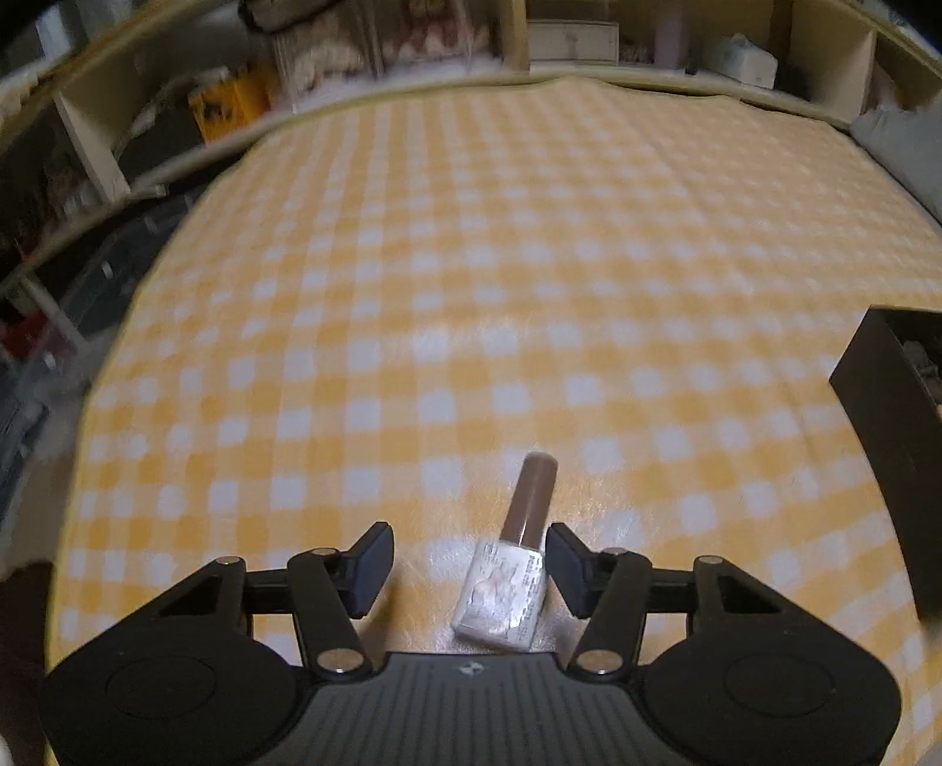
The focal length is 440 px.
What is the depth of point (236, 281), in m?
0.29
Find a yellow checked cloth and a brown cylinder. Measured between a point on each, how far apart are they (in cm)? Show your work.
Yellow checked cloth: at (413, 293), depth ≈ 27.0 cm
Brown cylinder: at (528, 511), depth ≈ 18.2 cm
Difference in the image plane ≈ 13.5 cm
Depth difference = 27.0 - 18.2 = 8.8 cm
Straight-line distance = sqrt(difference in the image plane^2 + depth difference^2) = sqrt(13.5^2 + 8.8^2) = 16.1 cm
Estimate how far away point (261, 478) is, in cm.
20.9
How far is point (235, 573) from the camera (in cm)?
8.5
